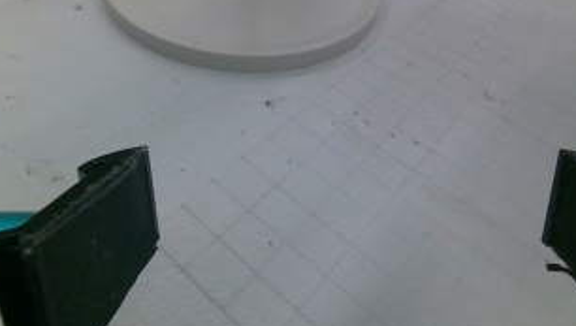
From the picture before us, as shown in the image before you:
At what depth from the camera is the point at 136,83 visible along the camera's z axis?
243 mm

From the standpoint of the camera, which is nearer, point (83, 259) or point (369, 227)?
point (83, 259)

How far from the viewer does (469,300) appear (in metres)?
0.18

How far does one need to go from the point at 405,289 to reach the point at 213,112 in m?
0.14

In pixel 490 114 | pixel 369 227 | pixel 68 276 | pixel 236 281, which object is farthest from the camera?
pixel 490 114

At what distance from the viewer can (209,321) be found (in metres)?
0.17

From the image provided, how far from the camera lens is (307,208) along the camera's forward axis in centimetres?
20.1

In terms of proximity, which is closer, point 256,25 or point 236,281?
point 236,281

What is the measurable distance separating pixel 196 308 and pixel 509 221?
0.519 ft

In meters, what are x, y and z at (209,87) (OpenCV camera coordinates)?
(-0.047, -0.045, 0.247)

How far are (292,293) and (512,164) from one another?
151 millimetres

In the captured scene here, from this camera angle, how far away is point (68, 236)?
66 mm

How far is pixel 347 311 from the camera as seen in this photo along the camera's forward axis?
171 millimetres

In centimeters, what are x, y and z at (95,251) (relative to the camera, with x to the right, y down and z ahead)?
(-3.3, 1.5, 7.3)

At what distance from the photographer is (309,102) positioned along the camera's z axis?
0.812ft

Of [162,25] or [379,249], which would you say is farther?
[162,25]

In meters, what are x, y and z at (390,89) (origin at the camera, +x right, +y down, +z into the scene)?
(0.067, -0.048, 0.262)

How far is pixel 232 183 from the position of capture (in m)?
0.21

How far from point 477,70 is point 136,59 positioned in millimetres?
233

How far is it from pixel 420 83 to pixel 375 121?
0.05m

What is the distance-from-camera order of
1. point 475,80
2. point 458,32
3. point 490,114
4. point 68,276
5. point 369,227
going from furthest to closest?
1. point 458,32
2. point 475,80
3. point 490,114
4. point 369,227
5. point 68,276

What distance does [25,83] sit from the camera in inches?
9.23
